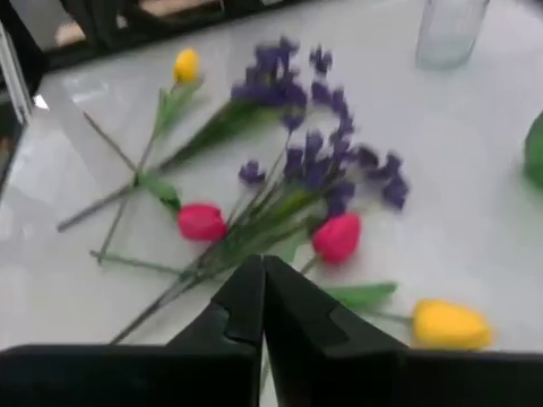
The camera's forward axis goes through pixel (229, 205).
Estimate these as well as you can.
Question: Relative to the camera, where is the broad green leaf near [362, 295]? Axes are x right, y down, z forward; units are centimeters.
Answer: (10.4, 7.1, 28.7)

